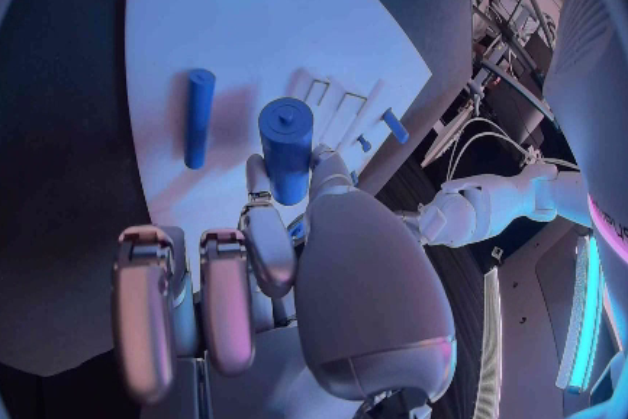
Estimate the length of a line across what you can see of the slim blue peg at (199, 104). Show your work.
Physical size ≈ 5.0 cm
Edge pixels: (196, 169), (202, 69)
Apparent size = √((202 − 196)² + (169 − 69)²) = 100 px
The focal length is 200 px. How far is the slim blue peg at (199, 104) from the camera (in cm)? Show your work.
Distance = focal length × physical size ÷ apparent size = 200 × 5.0 ÷ 100 = 10.0 cm
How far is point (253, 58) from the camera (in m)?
0.100
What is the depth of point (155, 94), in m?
0.077
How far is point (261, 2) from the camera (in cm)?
7.8
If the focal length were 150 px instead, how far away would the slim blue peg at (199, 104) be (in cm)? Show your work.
Distance = focal length × physical size ÷ apparent size = 150 × 5.0 ÷ 100 = 7.5 cm
